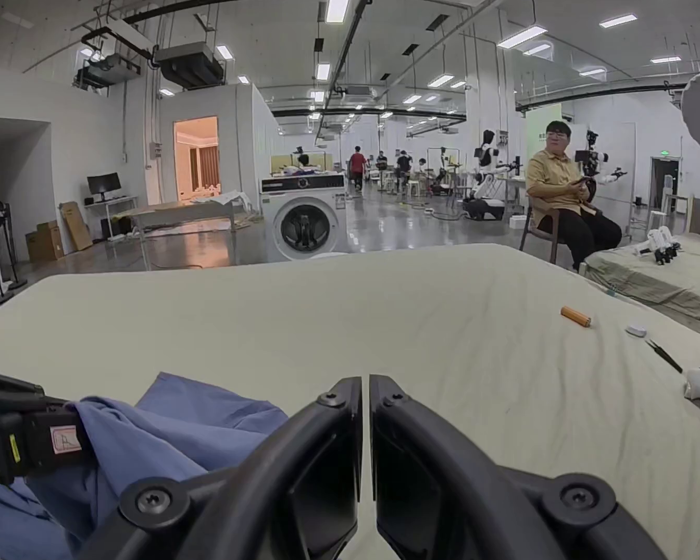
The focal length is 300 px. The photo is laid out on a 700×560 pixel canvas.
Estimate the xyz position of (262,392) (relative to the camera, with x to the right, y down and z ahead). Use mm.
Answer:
(-130, 166, 408)

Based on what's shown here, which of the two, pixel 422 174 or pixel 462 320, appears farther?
pixel 422 174

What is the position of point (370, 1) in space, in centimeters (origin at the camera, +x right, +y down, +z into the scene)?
(23.0, -427.9, 318.4)

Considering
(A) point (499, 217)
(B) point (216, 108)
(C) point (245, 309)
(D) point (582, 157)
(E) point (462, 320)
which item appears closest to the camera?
(E) point (462, 320)

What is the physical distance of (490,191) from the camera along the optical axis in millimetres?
4735

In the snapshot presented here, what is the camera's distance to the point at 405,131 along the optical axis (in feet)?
24.23

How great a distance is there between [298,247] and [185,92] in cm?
619.8

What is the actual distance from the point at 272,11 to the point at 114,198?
5.80m

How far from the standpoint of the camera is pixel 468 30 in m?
5.16

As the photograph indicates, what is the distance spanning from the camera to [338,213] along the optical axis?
81.19 inches

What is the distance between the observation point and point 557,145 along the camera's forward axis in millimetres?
1707

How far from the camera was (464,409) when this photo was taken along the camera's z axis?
0.35 metres

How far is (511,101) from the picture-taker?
224.61 inches

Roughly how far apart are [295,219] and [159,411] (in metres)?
1.91

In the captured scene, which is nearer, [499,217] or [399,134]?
[499,217]

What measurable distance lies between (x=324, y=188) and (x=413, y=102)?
23.542ft

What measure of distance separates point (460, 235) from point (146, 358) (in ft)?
12.63

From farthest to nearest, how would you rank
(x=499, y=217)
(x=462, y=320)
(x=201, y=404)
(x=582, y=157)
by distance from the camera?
(x=499, y=217)
(x=582, y=157)
(x=462, y=320)
(x=201, y=404)

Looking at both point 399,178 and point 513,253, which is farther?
point 399,178

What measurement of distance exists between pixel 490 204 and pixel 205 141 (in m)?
6.45

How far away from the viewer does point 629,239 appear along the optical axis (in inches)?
122.44

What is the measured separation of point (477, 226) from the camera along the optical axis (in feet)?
14.11

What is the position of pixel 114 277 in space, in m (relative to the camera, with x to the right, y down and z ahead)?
(-0.874, 0.016, 0.882)
